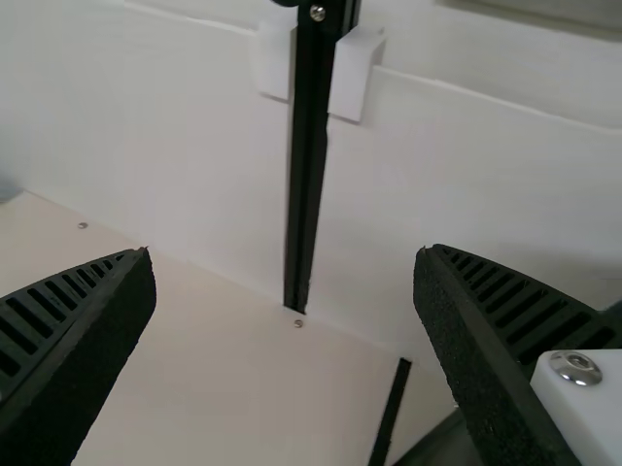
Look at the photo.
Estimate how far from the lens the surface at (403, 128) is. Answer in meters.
0.328
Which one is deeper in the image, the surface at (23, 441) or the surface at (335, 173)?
surface at (335, 173)
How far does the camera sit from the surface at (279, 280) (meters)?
0.569
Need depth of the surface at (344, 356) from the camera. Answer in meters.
0.559
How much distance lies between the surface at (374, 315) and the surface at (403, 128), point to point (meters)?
0.281
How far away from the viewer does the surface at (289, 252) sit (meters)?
0.510
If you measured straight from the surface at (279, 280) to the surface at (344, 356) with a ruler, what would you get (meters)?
0.147
